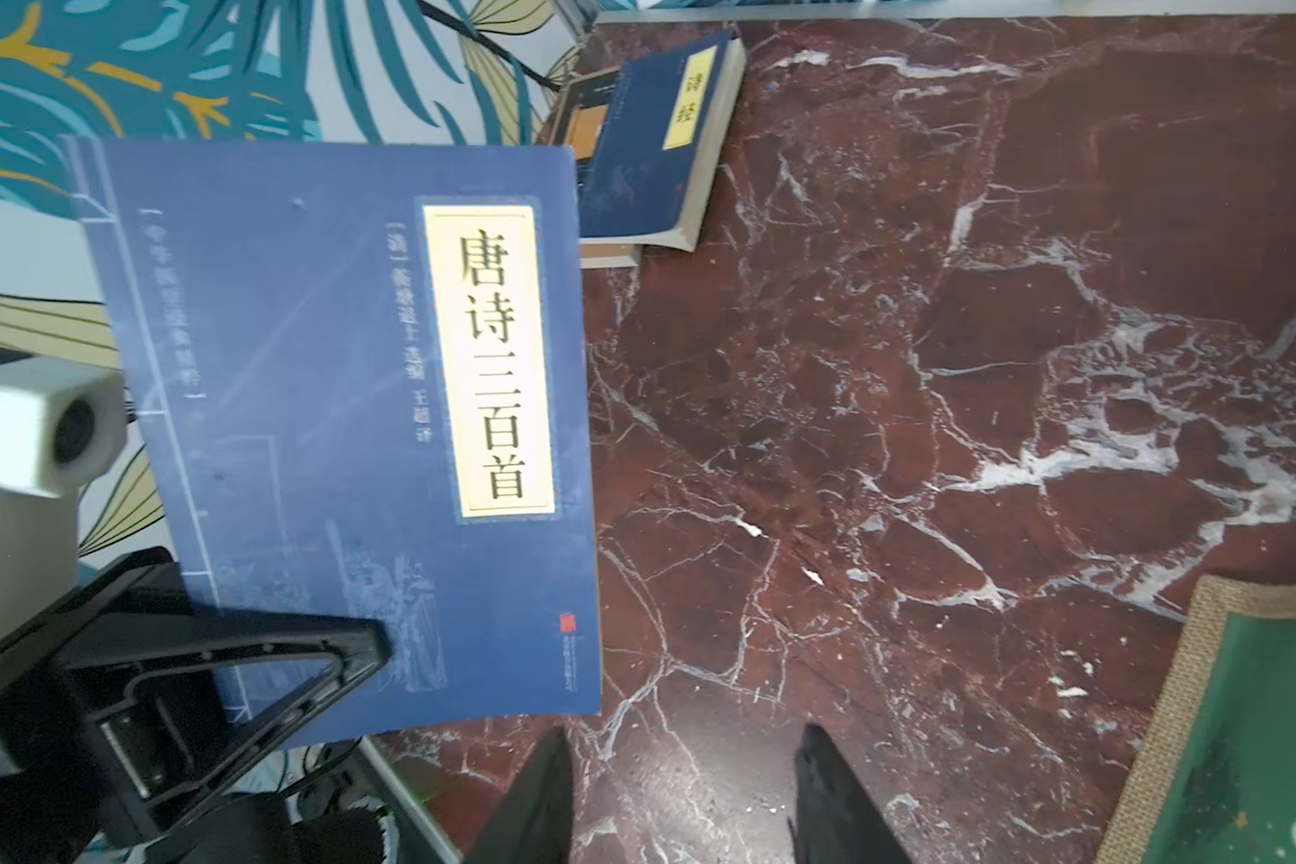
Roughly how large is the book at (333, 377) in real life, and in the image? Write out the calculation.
True span ≈ 18.4 cm
Edges: (320, 144), (354, 736)
Span in the image = sqrt((354 - 320)^2 + (736 - 144)^2) = 593 px
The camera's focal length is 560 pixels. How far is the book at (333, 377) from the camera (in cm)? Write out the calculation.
Distance = focal length * true span / span in the image = 560 * 18.4 / 593 = 17.4 cm
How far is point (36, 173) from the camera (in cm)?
40.0
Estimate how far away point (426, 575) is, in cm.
19.1
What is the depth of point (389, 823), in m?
0.44
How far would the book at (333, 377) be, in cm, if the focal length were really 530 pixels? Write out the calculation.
Distance = focal length * true span / span in the image = 530 * 18.4 / 593 = 16.4 cm
